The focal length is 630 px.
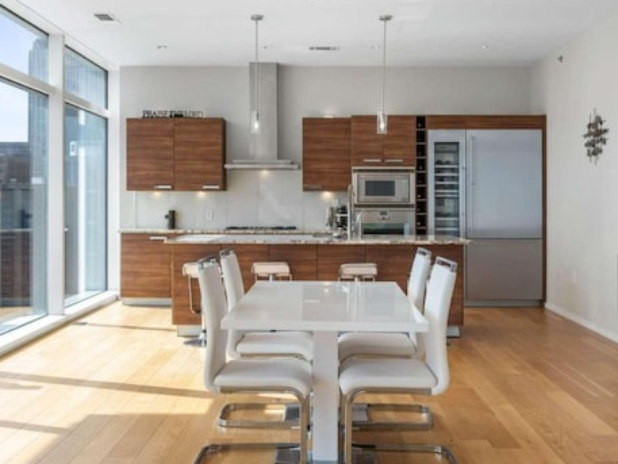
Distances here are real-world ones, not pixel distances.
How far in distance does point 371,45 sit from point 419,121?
123 centimetres

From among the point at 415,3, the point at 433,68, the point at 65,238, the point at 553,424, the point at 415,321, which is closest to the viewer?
the point at 415,321

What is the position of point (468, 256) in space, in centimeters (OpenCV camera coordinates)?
(188, 28, 735)

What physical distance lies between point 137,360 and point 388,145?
398 centimetres

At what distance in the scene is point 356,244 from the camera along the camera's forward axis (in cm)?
572

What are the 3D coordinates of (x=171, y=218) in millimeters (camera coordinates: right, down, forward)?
(-1738, -173, 7927)

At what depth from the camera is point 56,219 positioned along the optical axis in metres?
6.32

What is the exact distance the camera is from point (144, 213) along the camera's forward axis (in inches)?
317

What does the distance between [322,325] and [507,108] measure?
20.5 feet

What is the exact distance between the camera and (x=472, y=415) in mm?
3620

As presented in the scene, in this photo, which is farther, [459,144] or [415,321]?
[459,144]

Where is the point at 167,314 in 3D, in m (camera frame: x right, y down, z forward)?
(-1.59, 0.92, 7.11)

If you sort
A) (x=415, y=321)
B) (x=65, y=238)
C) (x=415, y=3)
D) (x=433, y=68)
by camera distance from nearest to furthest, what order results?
1. (x=415, y=321)
2. (x=415, y=3)
3. (x=65, y=238)
4. (x=433, y=68)

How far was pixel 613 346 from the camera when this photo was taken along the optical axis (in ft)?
17.6

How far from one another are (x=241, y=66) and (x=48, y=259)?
11.1ft

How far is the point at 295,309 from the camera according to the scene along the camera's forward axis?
9.68 ft

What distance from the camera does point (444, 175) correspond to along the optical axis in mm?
7427

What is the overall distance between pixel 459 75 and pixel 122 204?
4.63 metres

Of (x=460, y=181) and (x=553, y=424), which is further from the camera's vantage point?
(x=460, y=181)

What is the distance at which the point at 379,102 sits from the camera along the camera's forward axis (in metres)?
8.00

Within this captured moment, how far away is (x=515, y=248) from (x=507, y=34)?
2.48 meters

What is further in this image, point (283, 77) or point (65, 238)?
point (283, 77)

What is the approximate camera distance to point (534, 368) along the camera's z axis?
4.68m
